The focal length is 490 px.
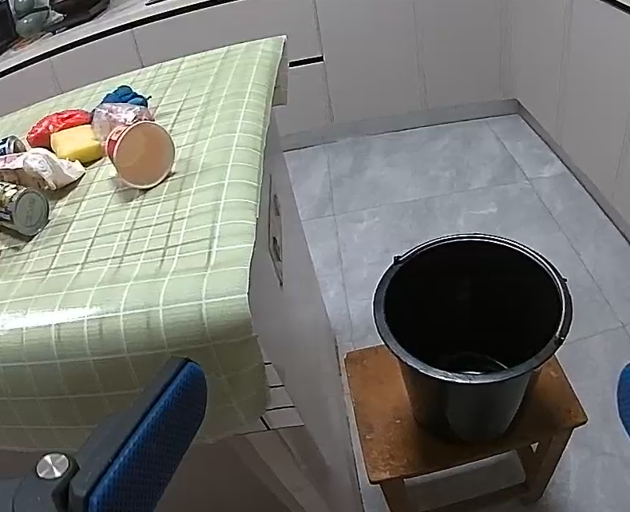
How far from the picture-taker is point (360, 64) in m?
2.010

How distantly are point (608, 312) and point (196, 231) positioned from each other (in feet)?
4.250

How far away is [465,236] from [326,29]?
154.1 centimetres

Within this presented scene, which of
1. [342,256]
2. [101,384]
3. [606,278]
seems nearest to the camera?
[101,384]

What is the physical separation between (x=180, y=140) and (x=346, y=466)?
70.2 cm

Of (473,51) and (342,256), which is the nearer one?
(342,256)

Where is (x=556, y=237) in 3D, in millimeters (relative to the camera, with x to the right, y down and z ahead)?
(827, -56, 1542)

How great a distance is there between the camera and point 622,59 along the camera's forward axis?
116.9 centimetres

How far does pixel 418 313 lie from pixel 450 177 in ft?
4.357

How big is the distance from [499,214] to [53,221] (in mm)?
1534

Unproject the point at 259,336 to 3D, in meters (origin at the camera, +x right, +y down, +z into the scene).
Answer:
(-0.045, 0.065, 0.393)

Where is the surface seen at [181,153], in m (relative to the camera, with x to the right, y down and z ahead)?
(-0.165, -0.120, 0.573)

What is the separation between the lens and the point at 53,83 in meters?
1.944

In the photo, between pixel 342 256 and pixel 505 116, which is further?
pixel 505 116

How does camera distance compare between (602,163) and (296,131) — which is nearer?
(602,163)

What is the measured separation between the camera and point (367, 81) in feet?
6.781

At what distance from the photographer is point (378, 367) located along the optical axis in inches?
32.13

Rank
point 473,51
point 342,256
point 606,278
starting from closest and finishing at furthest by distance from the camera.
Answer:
point 606,278 → point 342,256 → point 473,51

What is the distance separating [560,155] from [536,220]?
1.374ft

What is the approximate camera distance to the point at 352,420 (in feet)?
3.974

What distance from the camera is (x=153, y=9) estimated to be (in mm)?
1794

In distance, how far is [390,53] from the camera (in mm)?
1976

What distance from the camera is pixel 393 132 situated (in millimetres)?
2251
